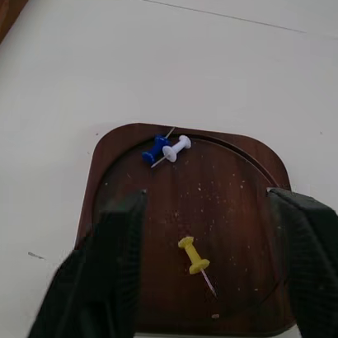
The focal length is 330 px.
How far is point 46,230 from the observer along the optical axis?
13.7 centimetres

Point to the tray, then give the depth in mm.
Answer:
[186,229], 140 mm

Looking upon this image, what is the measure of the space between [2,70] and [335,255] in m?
0.183

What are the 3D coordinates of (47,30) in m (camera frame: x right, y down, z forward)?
(-0.076, -0.086, 0.203)

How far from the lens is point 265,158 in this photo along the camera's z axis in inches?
6.75

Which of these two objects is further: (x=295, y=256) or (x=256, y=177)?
(x=256, y=177)

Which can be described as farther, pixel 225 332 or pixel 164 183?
pixel 164 183

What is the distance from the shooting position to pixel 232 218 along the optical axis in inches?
5.80

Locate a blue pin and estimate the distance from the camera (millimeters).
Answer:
(155, 149), 156 millimeters

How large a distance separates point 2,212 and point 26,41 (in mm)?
111

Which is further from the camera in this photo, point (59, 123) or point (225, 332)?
point (59, 123)

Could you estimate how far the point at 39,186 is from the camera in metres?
0.147

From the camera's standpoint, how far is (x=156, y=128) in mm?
167

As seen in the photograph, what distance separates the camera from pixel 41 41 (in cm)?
19.6

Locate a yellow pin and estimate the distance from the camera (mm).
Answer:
(195, 257), 130 mm

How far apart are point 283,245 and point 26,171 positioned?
11.6cm

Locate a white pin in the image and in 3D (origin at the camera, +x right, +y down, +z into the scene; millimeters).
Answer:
(176, 146), at (4, -11, 159)

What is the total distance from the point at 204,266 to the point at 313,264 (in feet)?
0.218

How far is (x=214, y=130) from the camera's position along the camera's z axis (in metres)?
0.186

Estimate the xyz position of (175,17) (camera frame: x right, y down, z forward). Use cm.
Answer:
(0.4, -11.1, 23.8)

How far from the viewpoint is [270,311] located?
5.00 inches
